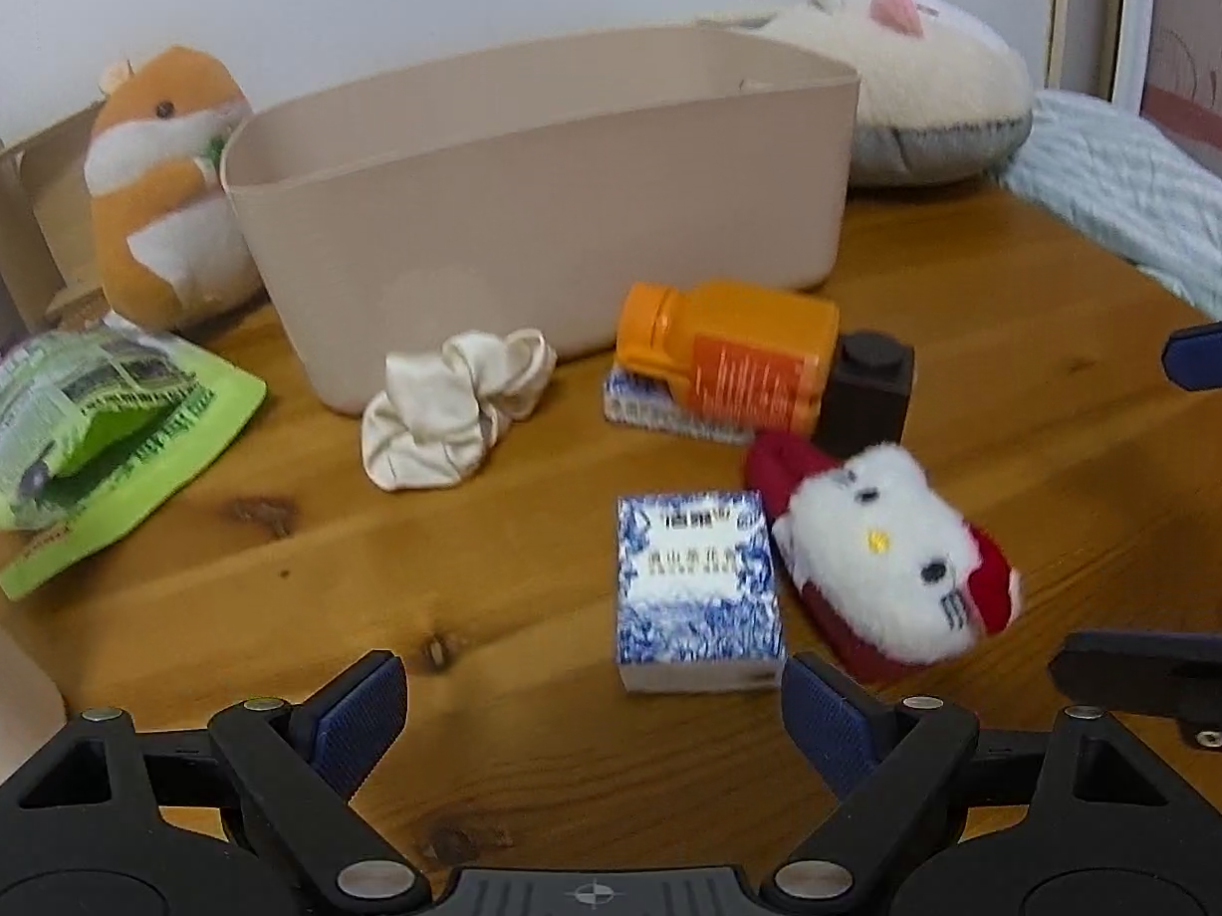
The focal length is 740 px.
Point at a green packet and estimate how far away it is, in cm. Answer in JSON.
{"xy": [101, 433], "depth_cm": 30.3}
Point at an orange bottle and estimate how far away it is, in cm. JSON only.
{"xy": [728, 353], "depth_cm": 25.5}
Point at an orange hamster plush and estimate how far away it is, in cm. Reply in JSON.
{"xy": [165, 184], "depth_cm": 32.8}
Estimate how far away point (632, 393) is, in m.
0.29
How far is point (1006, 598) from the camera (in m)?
0.18
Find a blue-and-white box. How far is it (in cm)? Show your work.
Position in the image: (698, 592)
Opposite edges: (615, 597), (776, 589)
Size in the image = √((776 − 615)² + (597 − 589)²) = 161 px
Real size ≈ 4.7 cm
Distance from the camera = focal length × real size ÷ size in the image = 740 × 4.7 ÷ 161 = 21.6 cm
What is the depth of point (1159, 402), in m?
0.29
